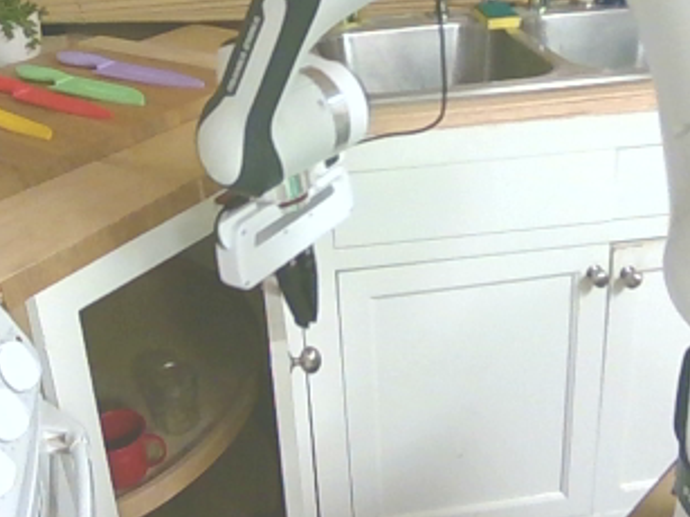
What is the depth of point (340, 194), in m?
1.05
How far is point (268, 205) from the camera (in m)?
0.96
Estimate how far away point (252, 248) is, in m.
0.94
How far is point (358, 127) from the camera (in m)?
0.88
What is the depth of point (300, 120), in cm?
82.6
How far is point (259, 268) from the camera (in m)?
0.95
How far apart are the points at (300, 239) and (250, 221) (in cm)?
8.4
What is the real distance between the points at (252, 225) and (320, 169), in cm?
10.6
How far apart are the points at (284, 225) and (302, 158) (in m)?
0.17
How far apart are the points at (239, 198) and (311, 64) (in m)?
0.17
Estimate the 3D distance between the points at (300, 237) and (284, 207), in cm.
5.1
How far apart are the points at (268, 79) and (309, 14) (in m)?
0.07
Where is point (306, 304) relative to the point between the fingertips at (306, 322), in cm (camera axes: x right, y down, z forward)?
0.0, -2.5, -2.0
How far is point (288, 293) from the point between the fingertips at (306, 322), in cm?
5.1
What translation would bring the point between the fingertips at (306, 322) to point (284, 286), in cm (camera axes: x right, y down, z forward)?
-2.6, -4.7, -2.8
